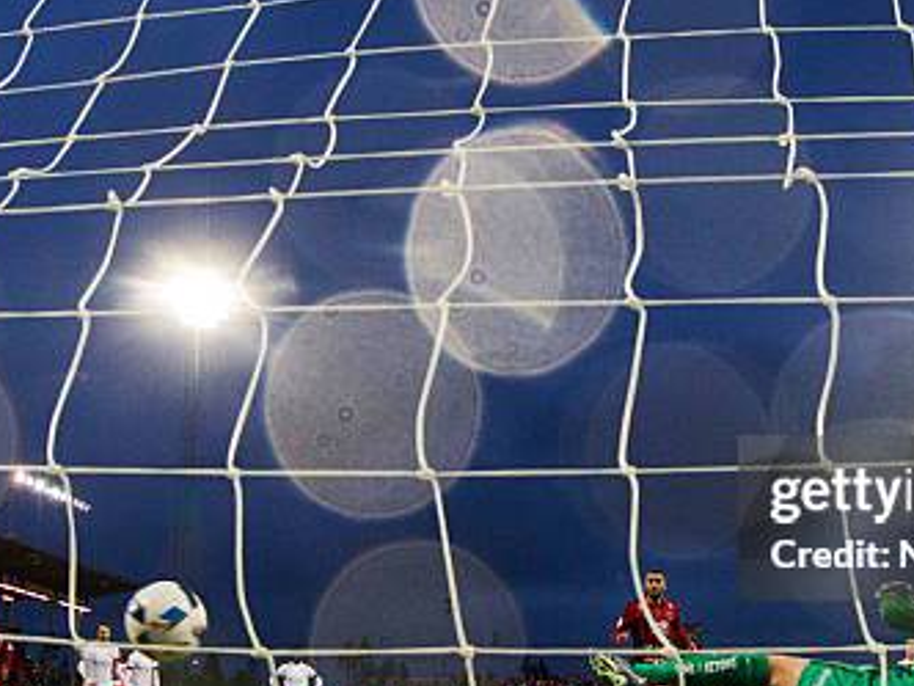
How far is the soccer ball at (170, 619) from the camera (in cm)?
514.8
